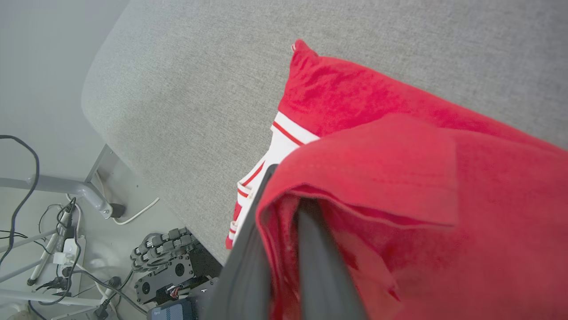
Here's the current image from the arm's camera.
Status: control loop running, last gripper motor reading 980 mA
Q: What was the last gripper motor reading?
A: 980 mA
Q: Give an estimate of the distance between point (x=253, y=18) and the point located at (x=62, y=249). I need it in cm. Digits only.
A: 118.9
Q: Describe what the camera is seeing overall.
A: A red piece of fabric with white stripes at one end lies on a grey, textured surface, with part of it lifted close to the camera and dark gripper parts at the bottom. Beyond the edge of the surface, at the lower left, there are cables, dark mechanical-looking parts and light-coloured bars on a pale floor.
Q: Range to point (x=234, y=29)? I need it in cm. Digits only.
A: 25.2
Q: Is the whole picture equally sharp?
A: No, the parts closest to the camera at the bottom centre are blurry.
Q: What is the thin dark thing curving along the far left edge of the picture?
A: A black cable
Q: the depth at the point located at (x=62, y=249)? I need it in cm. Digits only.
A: 84.6
